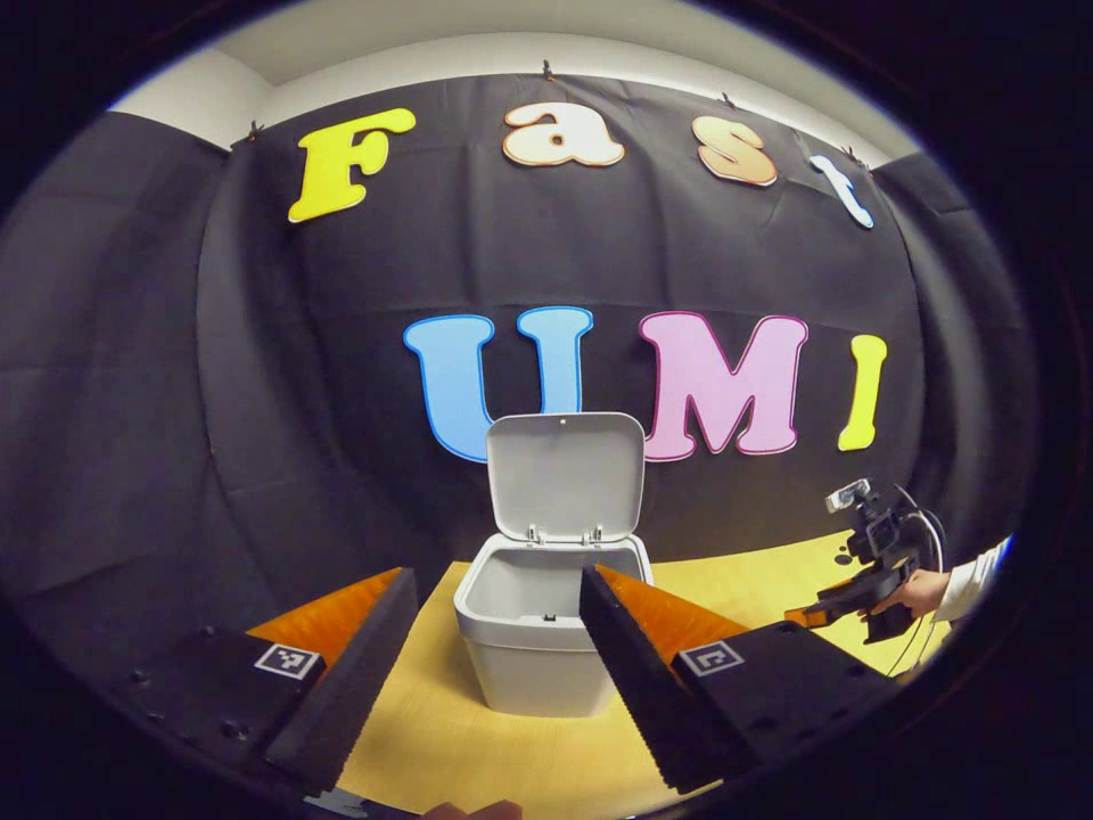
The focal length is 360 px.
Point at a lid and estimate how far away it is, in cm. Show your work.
Position in the image: (566, 457)
Opposite edges: (489, 480), (642, 476)
Apparent size = sqrt((642 - 489)^2 + (480 - 476)^2) = 153 px
Real size ≈ 19.9 cm
Distance = focal length * real size / apparent size = 360 * 19.9 / 153 = 46.8 cm
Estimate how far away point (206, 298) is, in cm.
48.6
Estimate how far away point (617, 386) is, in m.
0.633
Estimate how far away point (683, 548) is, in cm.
71.0
